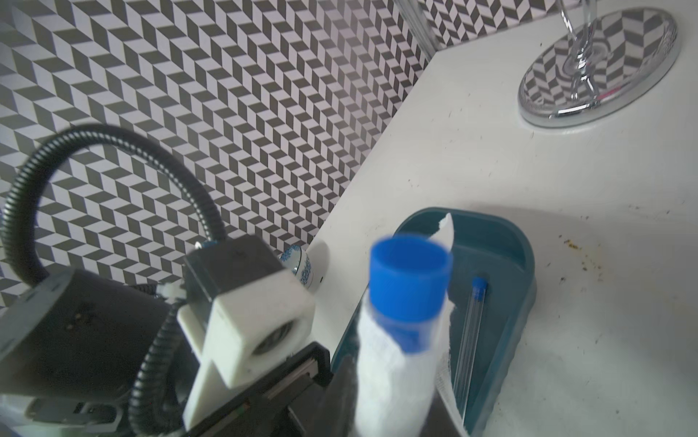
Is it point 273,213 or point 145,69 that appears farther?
point 273,213

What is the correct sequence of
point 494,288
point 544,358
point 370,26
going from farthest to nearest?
1. point 370,26
2. point 494,288
3. point 544,358

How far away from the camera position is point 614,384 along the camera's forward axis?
176mm

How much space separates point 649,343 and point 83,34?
741mm

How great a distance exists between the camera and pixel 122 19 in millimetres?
379

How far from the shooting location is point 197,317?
0.09 metres

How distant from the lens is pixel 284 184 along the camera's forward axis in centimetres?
58.2

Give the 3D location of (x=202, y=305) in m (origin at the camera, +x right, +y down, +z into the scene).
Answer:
(-0.058, 0.026, 0.086)

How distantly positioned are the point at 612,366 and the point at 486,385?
93 mm

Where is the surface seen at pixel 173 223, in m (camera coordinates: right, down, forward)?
(-0.396, -0.011, 0.502)

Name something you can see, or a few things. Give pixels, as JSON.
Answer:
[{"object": "white tissue", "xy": [393, 378]}]

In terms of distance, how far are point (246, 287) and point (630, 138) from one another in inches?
14.31

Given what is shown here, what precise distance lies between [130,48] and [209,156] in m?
0.18

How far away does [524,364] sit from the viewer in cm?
21.8

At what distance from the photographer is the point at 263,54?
0.48 metres

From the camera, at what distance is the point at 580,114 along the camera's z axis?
0.913ft

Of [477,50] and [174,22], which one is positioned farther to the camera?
[477,50]

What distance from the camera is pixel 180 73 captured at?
432 mm
